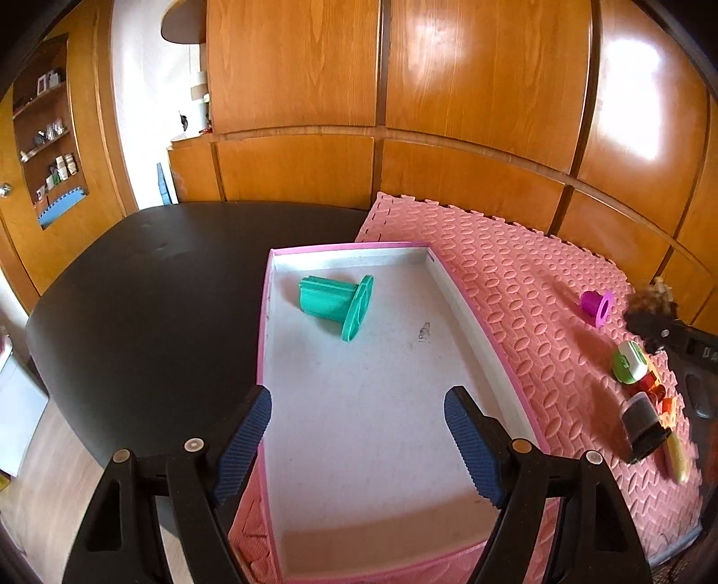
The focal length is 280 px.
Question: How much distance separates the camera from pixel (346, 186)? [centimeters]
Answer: 51.6 cm

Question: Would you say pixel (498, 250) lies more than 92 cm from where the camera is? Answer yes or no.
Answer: no

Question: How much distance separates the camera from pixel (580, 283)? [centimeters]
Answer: 34.6 cm

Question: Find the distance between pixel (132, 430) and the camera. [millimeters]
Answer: 193 mm

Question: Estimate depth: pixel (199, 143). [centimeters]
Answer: 50.9 cm

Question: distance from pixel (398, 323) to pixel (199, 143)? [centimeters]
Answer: 66.1 cm

